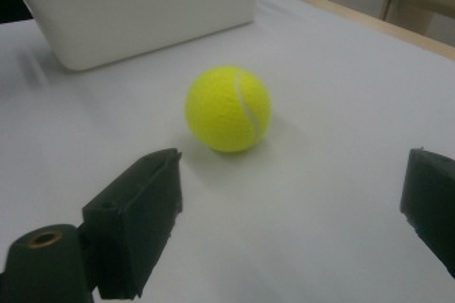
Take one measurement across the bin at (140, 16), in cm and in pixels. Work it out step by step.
Actual size ≈ 23.0 cm
Opposite edges: (38, 26), (237, 26)
Size in pixels = 237 - 38 = 199 px
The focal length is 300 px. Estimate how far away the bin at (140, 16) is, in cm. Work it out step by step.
Distance = focal length × actual size / size in pixels = 300 × 23.0 / 199 = 34.7 cm
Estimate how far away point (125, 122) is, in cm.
27.0
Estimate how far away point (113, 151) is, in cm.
24.4
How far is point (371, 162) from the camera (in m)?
0.25
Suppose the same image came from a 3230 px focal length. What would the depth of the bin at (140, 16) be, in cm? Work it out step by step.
Distance = focal length × actual size / size in pixels = 3230 × 23.0 / 199 = 373.3 cm
